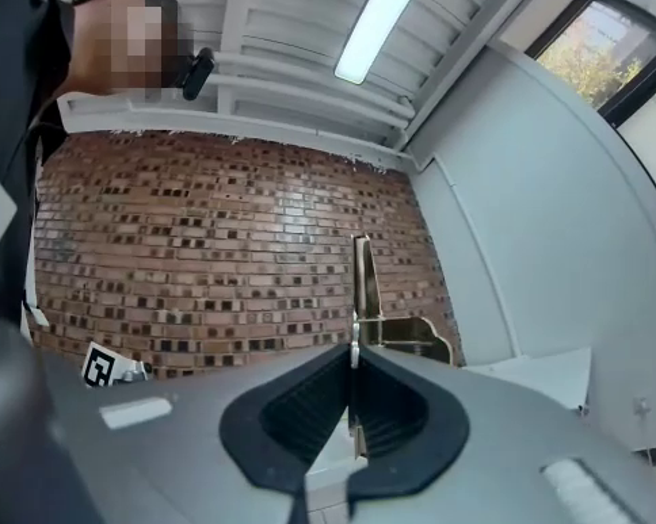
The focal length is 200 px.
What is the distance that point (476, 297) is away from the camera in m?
1.135

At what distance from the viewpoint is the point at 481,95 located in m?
0.930

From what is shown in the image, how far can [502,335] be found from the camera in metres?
0.944

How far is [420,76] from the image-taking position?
123.3 centimetres

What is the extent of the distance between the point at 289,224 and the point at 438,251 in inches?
44.68

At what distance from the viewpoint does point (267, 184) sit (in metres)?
1.220

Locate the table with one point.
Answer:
(540, 378)

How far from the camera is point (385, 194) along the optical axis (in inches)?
60.85

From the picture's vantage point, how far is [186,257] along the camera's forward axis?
3.009 feet

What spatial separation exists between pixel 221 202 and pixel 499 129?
177.6cm

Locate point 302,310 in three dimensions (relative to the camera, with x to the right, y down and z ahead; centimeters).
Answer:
(-12.6, 24.3, 101.3)

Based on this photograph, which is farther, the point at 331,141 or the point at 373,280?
the point at 331,141

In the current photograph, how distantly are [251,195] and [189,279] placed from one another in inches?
22.79

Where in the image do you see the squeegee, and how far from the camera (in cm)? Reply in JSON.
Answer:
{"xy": [358, 289], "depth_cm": 14.0}

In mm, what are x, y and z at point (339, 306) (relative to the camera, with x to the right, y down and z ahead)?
(59, 239, 1079)

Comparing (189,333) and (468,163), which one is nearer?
(189,333)

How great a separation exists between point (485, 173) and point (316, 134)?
1.228m

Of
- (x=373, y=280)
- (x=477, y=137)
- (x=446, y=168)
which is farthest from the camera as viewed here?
(x=446, y=168)

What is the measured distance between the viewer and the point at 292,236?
1.145m
